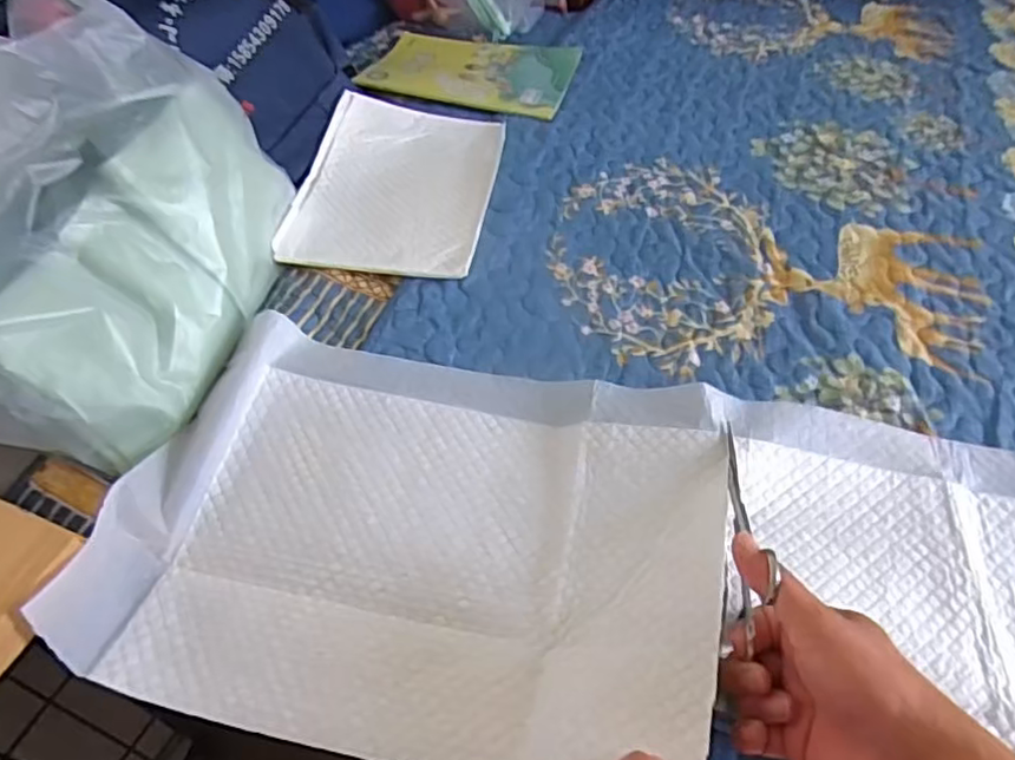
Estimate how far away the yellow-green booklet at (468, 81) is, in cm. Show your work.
Endpoints: (366, 67), (570, 84)
Real size: about 26.9 cm
Apparent size = sqrt((570 - 366)^2 + (84 - 67)^2) = 205 px
Focal length: about 710 px
Distance = focal length * real size / apparent size = 710 * 26.9 / 205 = 93.2 cm
